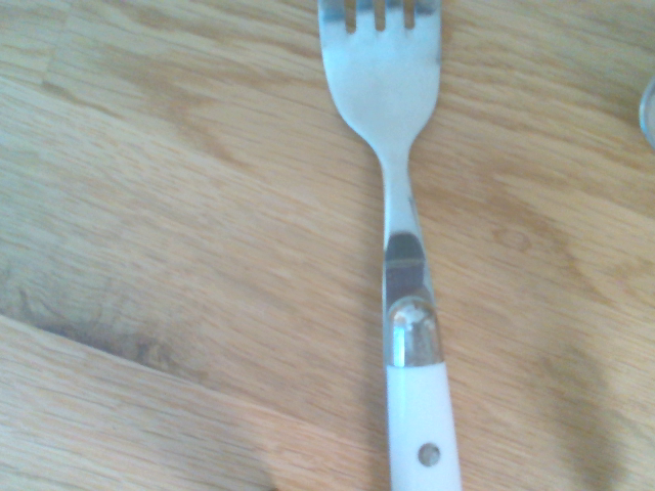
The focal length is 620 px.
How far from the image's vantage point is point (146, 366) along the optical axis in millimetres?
141

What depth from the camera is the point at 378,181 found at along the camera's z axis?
0.472 ft

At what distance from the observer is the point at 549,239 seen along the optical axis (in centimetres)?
14.7

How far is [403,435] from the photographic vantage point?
0.436 feet

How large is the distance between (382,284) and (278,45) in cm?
6.0

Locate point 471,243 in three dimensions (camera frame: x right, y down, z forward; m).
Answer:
(0.033, 0.001, 0.146)

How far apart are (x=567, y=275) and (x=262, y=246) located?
72 mm

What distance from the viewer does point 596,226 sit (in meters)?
0.148

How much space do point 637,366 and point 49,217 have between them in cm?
14.0

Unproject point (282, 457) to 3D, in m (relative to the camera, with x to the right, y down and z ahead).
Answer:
(-0.010, 0.050, 0.143)

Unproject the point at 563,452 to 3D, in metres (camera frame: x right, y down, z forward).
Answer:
(0.055, 0.050, 0.147)

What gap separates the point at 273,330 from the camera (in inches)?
5.62

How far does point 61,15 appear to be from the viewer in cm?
13.9

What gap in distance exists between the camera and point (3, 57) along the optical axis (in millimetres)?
139

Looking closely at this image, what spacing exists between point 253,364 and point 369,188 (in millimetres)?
49

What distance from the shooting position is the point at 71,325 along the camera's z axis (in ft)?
0.458

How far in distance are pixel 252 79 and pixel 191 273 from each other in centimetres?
4.7
